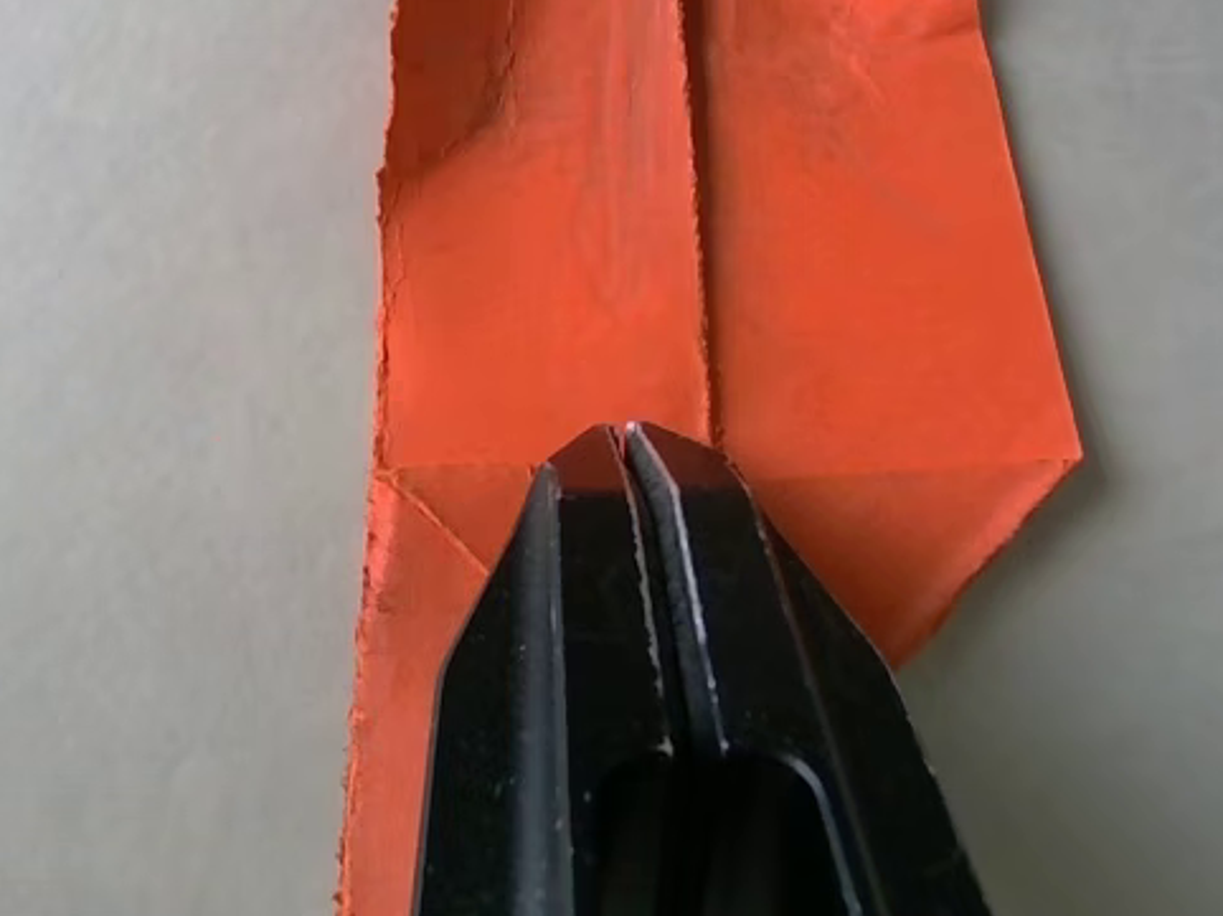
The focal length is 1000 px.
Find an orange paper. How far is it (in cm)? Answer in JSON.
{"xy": [701, 196], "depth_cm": 11.6}
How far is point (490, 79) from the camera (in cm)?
12.8
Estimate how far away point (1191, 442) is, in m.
0.10
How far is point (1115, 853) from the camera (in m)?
0.09
